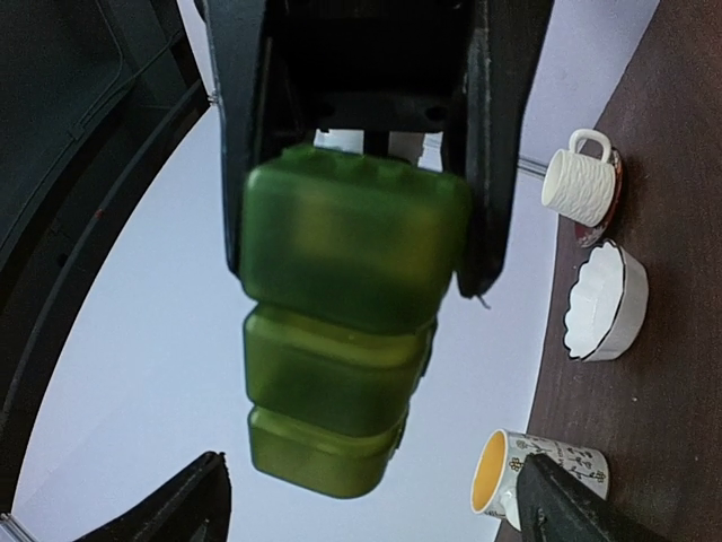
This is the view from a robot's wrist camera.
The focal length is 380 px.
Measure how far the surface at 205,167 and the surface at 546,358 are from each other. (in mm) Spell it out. Eight hundred sixty millimetres.
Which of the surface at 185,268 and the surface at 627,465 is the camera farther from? The surface at 185,268.
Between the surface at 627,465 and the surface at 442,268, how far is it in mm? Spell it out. Three hundred forty-three millimetres.
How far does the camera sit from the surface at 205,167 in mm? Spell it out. Eight hundred fifty-eight millimetres.
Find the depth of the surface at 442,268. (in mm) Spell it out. Sixty-two millimetres.
